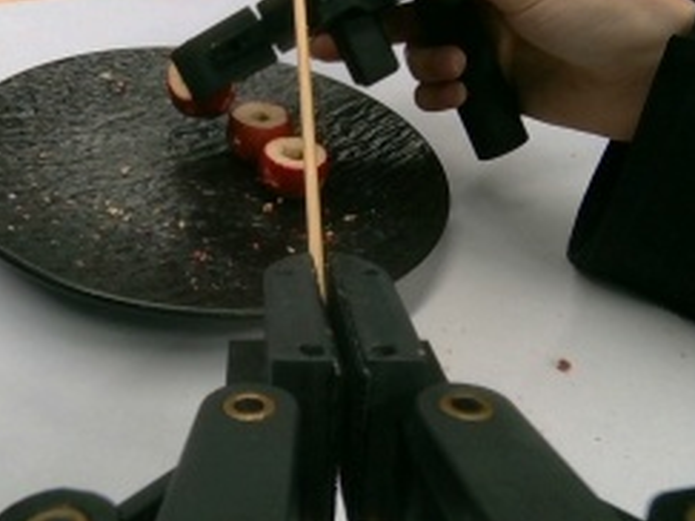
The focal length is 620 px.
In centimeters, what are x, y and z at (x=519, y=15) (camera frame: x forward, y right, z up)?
(24.1, 6.2, 9.0)

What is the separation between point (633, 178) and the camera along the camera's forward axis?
254 mm

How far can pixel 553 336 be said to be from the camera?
9.76 inches

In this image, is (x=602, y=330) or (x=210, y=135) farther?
(x=210, y=135)

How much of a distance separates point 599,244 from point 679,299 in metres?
0.037

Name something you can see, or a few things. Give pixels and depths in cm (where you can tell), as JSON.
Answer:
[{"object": "skewer", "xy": [310, 130]}, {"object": "plate", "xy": [67, 198], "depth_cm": 22.9}]

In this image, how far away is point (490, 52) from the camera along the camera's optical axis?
0.271 m

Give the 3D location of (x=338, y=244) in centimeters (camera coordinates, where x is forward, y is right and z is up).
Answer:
(24.2, -0.4, 0.6)

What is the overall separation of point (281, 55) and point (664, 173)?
22.9 centimetres

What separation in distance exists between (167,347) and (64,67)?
0.577 feet

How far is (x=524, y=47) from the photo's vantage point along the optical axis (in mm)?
272

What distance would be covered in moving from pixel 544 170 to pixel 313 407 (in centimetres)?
30.7

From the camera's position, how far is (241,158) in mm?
280

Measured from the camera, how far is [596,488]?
196 mm

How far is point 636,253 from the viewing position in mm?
266

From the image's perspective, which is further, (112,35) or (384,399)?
(112,35)

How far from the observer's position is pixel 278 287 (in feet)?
0.320
